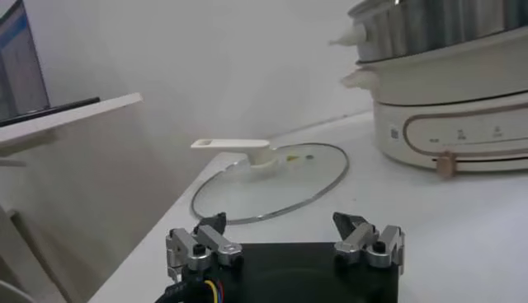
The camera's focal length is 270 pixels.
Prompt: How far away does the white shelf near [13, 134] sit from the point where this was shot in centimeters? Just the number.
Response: 35.7

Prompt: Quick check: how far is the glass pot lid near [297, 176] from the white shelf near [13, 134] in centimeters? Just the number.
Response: 40.2

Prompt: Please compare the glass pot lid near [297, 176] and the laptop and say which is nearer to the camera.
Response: glass pot lid

